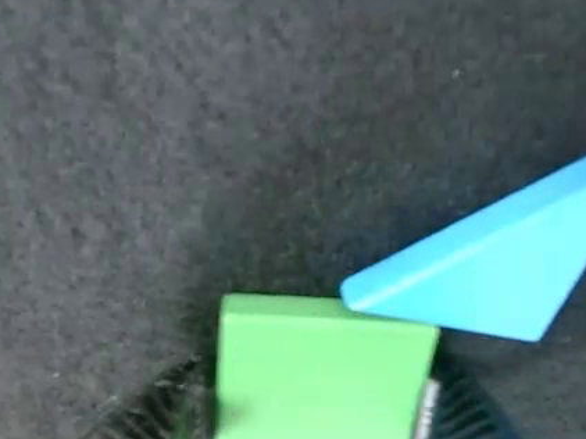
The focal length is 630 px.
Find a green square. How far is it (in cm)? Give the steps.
Pixel: (318, 385)
Endpoints: (217, 385), (420, 395)
Size in the image = √((420 − 217)² + (395 − 385)²) = 203 px
Actual size ≈ 3.8 cm
Depth = focal length × actual size / size in the image = 630 × 3.8 / 203 = 11.8 cm
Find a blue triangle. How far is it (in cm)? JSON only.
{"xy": [495, 274], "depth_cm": 10.7}
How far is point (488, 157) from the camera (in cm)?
10.2
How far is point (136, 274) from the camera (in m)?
0.112
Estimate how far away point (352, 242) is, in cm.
11.0
